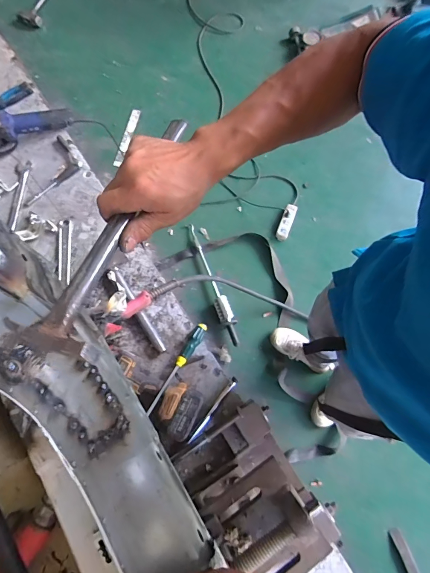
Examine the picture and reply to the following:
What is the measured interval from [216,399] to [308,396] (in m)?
0.67

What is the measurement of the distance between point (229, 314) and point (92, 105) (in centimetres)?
138.3

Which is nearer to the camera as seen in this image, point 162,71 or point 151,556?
point 151,556

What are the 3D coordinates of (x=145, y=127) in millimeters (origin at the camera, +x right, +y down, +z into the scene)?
(-378, -863, 1777)

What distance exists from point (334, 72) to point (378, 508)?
1561 millimetres

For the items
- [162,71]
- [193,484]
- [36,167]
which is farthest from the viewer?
[162,71]

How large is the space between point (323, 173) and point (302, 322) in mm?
755

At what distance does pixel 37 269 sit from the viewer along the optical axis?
40.6 centimetres

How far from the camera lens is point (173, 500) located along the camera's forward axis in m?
0.41

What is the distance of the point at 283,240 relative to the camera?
1.56m

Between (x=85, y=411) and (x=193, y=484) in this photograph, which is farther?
(x=193, y=484)

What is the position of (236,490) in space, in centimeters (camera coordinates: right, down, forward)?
(3.9, 36.1, 58.1)

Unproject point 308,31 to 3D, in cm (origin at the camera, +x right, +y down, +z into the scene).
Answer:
(50.7, -138.2, 177.6)

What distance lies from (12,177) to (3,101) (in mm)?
306

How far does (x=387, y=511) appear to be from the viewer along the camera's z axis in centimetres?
130.3

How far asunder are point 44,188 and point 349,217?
1.31m

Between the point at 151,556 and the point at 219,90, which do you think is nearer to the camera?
the point at 151,556

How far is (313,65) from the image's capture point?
13.37 inches

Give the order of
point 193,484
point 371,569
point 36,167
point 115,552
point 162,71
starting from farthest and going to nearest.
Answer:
point 162,71 → point 371,569 → point 36,167 → point 193,484 → point 115,552

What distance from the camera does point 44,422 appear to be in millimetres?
353

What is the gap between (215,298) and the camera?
144.3 centimetres

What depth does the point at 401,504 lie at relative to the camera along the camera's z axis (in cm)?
130.0

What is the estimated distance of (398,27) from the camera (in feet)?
0.99
